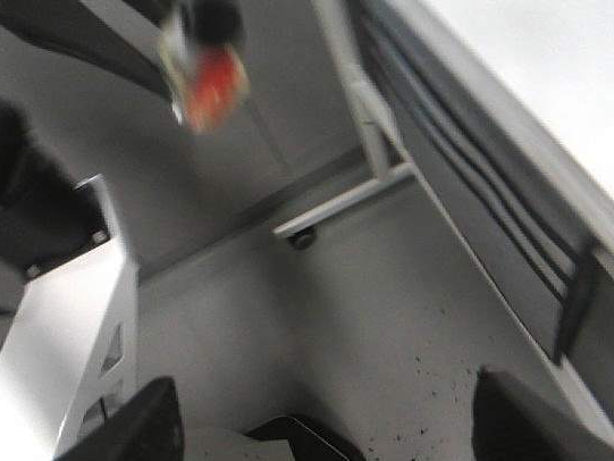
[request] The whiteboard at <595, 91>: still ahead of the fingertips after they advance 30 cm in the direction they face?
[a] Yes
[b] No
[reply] [b]
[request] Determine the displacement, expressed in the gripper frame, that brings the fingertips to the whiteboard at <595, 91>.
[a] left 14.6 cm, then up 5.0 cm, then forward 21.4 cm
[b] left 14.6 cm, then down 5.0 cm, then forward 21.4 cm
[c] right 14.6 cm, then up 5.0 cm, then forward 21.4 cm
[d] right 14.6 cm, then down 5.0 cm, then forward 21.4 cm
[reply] [c]
